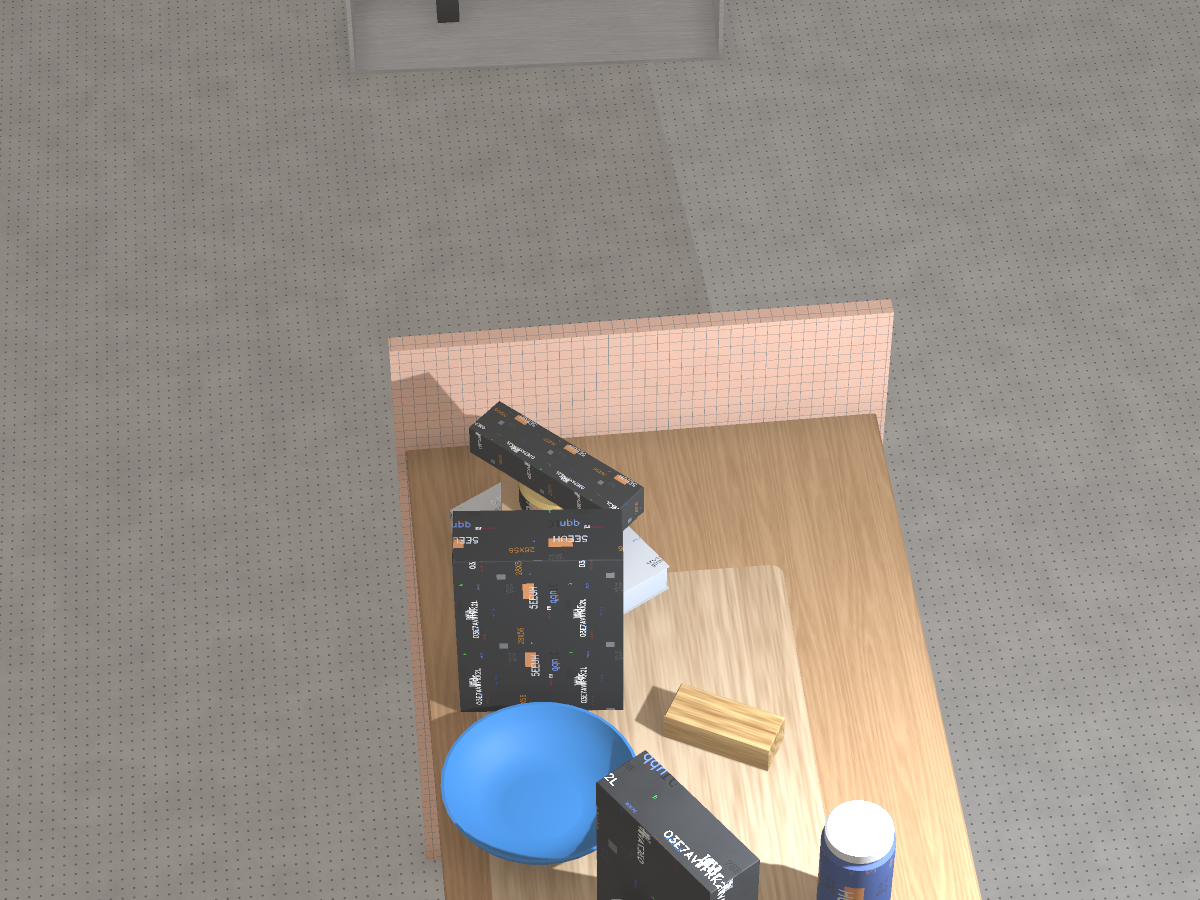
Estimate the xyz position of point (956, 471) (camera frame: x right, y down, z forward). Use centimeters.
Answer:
(48.1, 2.9, 456.1)

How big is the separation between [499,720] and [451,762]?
0.069 m

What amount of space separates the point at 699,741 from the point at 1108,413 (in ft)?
4.898

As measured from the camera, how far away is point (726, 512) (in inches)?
138.78

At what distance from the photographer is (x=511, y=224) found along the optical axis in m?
4.891

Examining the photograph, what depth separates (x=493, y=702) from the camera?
3337mm

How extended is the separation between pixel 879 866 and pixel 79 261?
2.142 m

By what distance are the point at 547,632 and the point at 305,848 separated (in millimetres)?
991

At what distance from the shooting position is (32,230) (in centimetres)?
488.7

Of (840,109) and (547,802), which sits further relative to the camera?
(840,109)

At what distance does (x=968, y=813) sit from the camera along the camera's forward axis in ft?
13.704

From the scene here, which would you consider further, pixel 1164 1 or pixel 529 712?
pixel 1164 1

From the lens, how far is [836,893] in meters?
3.097

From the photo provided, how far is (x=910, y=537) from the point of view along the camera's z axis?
448.2 cm

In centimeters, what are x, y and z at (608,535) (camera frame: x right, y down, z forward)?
(0.8, 8.1, 320.1)

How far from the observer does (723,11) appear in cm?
506.1

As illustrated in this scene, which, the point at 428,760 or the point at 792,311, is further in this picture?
the point at 428,760
